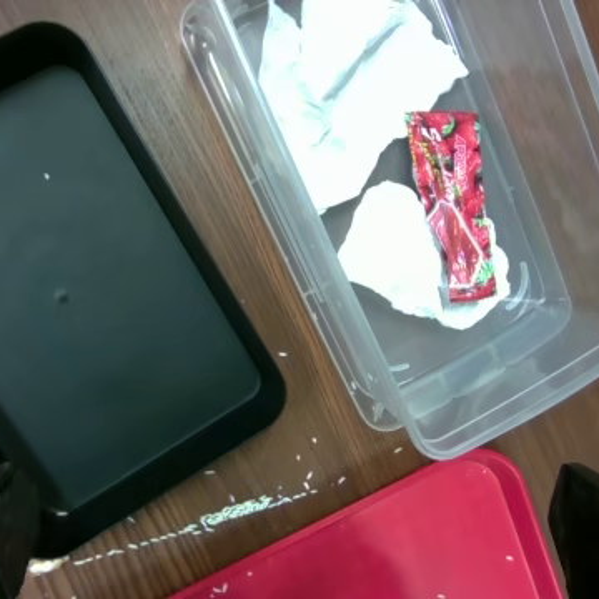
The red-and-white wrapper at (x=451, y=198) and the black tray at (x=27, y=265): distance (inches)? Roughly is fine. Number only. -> 11
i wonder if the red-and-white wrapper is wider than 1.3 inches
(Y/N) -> Y
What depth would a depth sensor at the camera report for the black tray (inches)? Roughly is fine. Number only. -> 13
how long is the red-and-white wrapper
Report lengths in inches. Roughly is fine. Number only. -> 5
